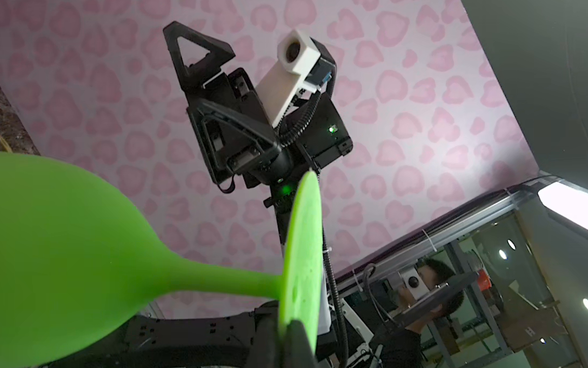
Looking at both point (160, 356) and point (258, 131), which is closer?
point (258, 131)

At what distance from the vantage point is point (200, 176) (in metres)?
0.845

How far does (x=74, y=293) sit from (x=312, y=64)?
265 millimetres

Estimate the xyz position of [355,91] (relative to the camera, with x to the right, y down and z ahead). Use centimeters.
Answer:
(13.6, -19.7, 80.1)

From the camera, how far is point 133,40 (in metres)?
0.758

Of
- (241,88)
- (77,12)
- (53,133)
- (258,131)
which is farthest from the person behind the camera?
(53,133)

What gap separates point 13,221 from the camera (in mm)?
126

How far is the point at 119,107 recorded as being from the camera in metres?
0.798

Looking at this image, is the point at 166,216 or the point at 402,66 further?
the point at 166,216

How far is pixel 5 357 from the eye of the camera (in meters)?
0.127

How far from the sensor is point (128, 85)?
78.5 cm

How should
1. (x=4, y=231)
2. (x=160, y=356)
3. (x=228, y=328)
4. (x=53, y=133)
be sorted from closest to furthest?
(x=4, y=231) < (x=160, y=356) < (x=228, y=328) < (x=53, y=133)

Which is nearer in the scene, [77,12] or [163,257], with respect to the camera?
[163,257]

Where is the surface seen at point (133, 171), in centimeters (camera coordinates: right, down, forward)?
(-38.0, -3.0, 83.9)

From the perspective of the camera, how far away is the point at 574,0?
1.851 metres

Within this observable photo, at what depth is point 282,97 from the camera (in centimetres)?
35.1

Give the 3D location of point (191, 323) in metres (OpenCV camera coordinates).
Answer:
(-0.160, 0.195, 0.580)

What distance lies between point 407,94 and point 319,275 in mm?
734

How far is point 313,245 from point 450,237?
785mm

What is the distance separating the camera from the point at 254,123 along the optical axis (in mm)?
304

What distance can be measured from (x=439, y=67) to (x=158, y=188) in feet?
2.265

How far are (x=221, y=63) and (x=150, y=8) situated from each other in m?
0.506

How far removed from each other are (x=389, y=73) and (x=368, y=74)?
1.83 inches
